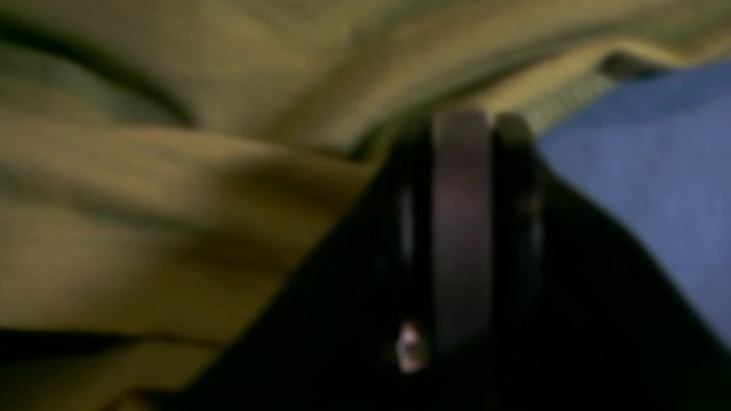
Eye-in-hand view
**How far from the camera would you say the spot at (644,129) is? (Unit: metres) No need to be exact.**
In this image, the depth of the spot at (644,129) is roughly 0.15 m.

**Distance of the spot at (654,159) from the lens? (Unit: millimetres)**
The z-distance from the camera to the spot at (654,159) is 144 mm.

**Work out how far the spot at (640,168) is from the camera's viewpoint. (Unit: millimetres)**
Seen from the camera, the spot at (640,168) lies at a depth of 145 mm.

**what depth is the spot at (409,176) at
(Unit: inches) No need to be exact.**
The spot at (409,176) has a depth from the camera of 4 in.

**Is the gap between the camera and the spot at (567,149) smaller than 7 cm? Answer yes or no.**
No.

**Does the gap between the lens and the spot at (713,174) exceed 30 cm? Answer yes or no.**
No.

